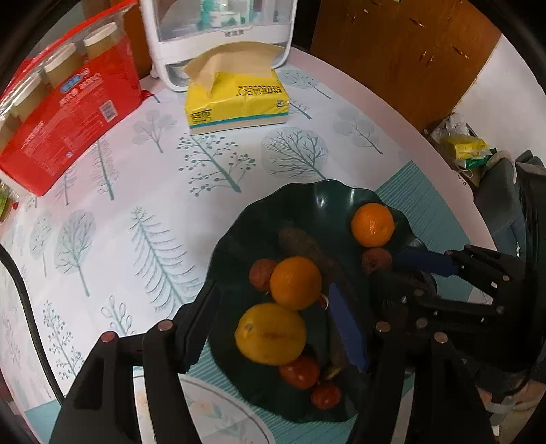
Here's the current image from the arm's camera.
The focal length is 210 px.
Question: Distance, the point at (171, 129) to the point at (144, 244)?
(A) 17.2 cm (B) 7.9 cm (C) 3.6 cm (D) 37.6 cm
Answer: (A)

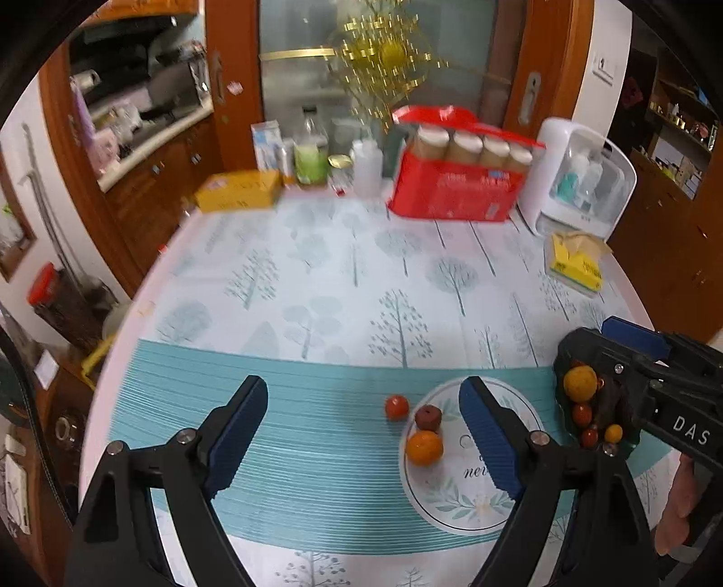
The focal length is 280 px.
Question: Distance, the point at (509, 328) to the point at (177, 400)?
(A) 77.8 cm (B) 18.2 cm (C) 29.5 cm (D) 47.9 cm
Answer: (D)

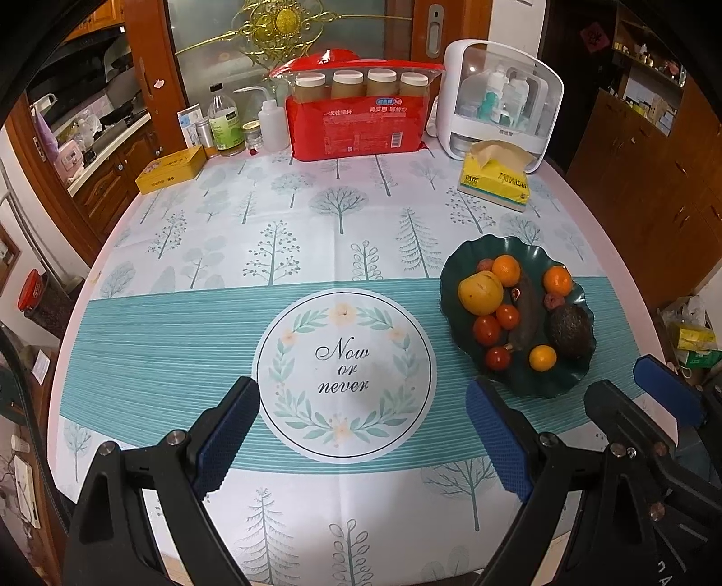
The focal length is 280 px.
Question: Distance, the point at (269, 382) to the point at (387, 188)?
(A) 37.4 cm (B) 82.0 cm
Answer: (A)

